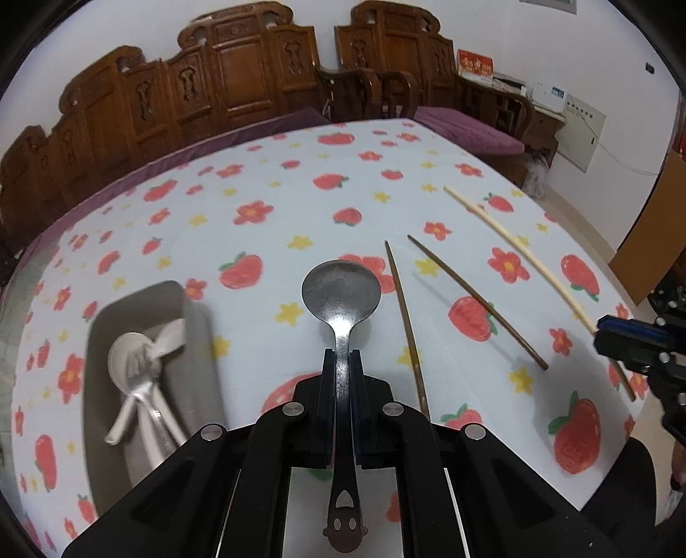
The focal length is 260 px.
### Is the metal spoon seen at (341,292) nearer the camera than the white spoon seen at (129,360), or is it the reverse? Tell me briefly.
The metal spoon.

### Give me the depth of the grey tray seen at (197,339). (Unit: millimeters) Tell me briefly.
Somewhere near 182 millimetres.

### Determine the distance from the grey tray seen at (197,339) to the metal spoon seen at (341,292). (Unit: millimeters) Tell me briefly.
124 millimetres

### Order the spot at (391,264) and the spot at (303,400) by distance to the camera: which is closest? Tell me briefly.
The spot at (303,400) is closest.

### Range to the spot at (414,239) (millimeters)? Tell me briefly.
Approximately 288 millimetres.

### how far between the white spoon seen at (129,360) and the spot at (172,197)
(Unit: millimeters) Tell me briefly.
I get 339 millimetres.

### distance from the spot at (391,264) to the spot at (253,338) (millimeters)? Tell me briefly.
About 154 millimetres.

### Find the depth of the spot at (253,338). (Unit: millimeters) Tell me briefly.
221 millimetres.

